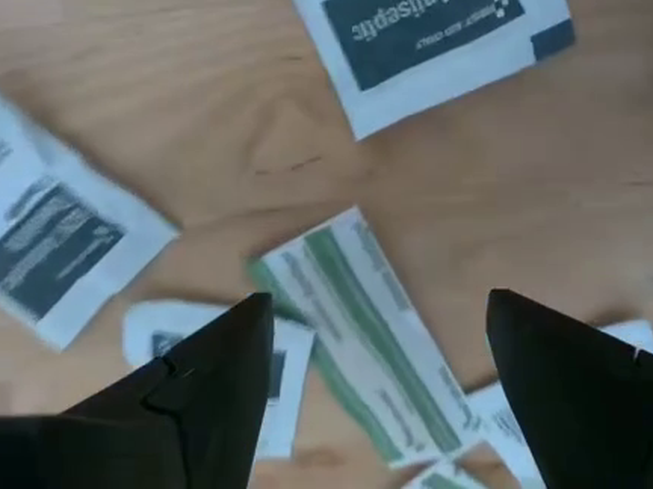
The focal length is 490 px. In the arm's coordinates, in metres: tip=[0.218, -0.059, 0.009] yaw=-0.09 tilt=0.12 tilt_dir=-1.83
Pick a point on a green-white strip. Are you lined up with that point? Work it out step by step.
Green-white strip: pixel (365, 329)
Going straight down, the gripper lands at: (373, 269)
Error right in the image: about -0.002 m
Error up in the image: about -0.019 m
Image right, in the arm's axes = (cos(yaw), sin(yaw)) = (cos(-0.09), sin(-0.09)) = (0.996, -0.090)
Image up, in the arm's axes = (-sin(yaw), cos(yaw)) = (0.090, 0.996)
Move = error right * image right + error up * image up = -0.002 * (0.996, -0.090) + (-0.019) * (0.090, 0.996) = (-0.004, -0.019) m
New position = tip + move = (0.218, -0.059) + (-0.004, -0.019) = (0.214, -0.078) m
Length of the move = sqrt((-0.004)^2 + (-0.019)^2) = 0.019 m
Lined up (within 0.02 m)? 0.019 < 0.02, so yes
